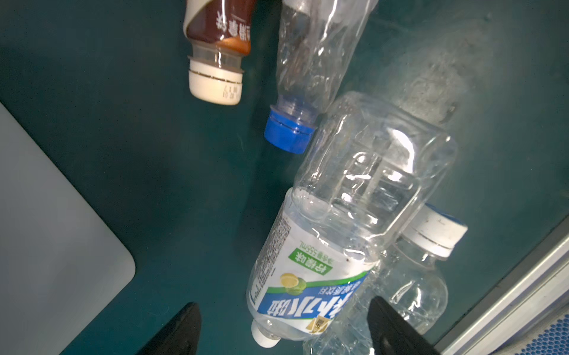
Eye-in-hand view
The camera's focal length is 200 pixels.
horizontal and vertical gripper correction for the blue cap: 6 mm to the right, then 61 mm up.
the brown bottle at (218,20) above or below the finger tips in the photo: Above.
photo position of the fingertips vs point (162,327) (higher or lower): Higher.
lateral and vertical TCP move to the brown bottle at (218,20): 30 mm to the left, then 115 mm up.
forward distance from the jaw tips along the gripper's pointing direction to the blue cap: 63 mm.
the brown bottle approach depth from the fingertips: 64 mm.
